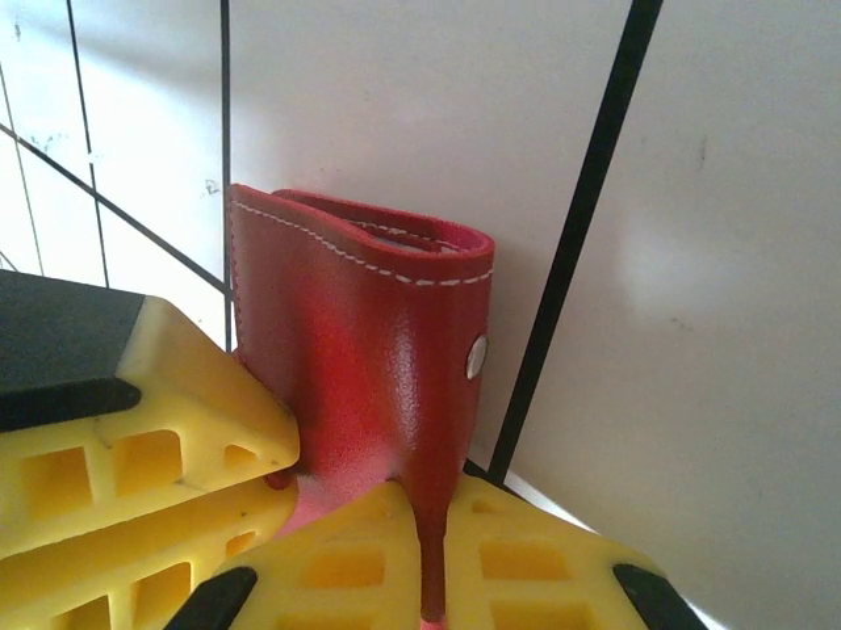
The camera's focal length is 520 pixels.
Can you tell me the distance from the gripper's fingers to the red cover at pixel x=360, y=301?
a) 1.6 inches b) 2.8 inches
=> a)
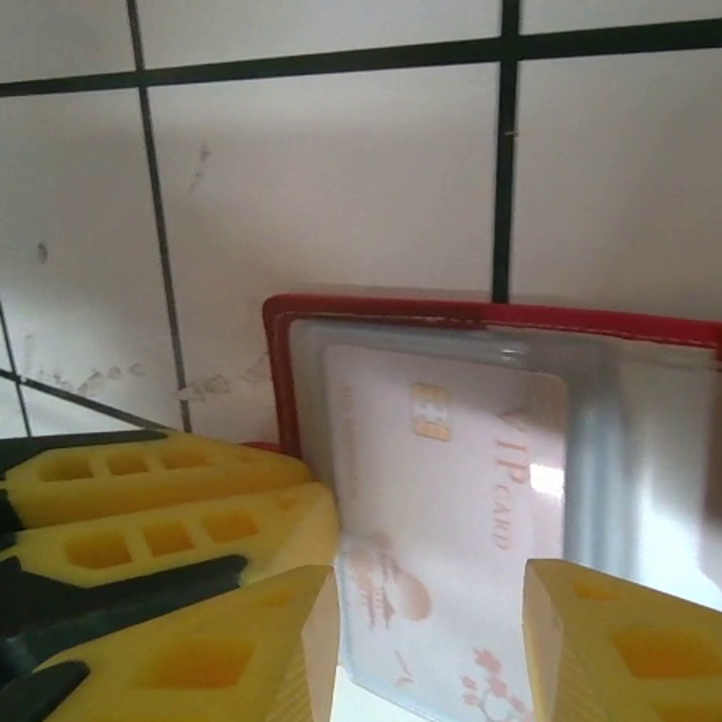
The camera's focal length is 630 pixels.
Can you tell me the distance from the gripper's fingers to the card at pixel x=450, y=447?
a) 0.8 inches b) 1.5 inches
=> b)
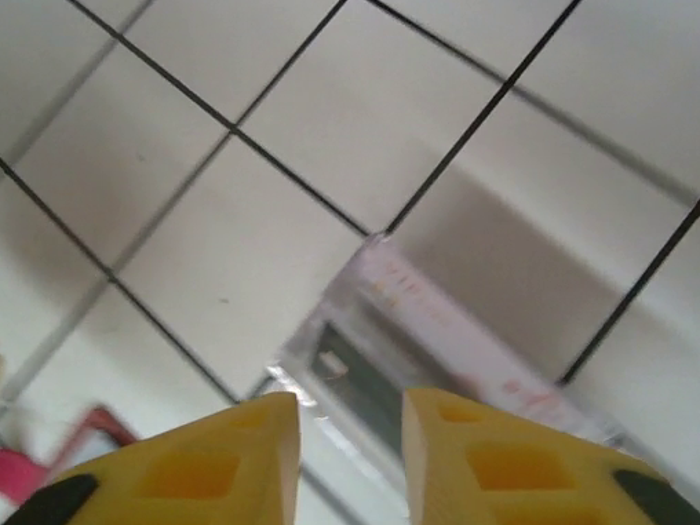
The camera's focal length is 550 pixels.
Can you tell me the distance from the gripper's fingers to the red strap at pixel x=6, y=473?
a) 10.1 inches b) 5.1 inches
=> a)
